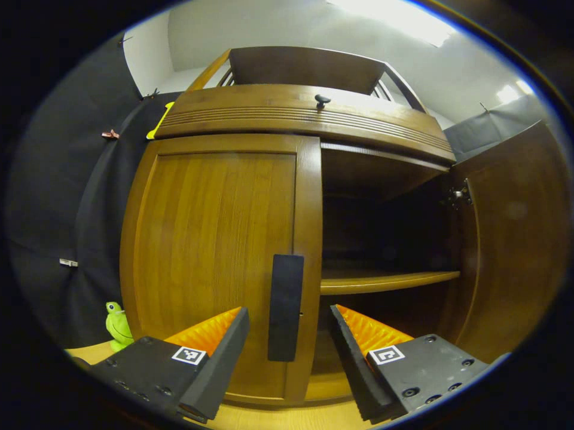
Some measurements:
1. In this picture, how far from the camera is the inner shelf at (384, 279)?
10in.
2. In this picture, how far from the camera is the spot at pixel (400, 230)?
18in.
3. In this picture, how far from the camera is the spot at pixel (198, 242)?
8in.
